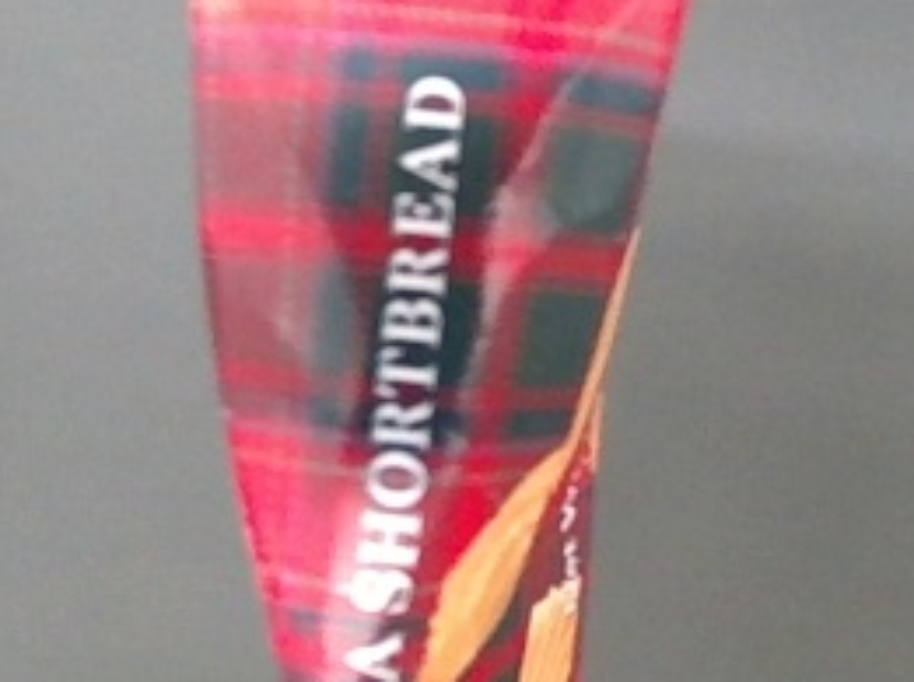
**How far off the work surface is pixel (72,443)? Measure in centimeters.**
0.0 cm

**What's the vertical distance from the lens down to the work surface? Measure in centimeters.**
53.5 cm

